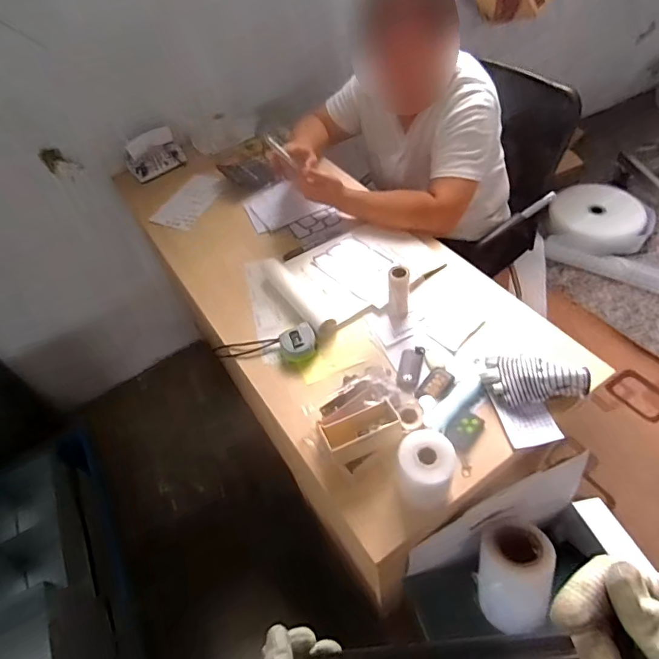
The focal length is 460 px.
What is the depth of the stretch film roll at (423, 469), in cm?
62.1
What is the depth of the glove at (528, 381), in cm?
72.3
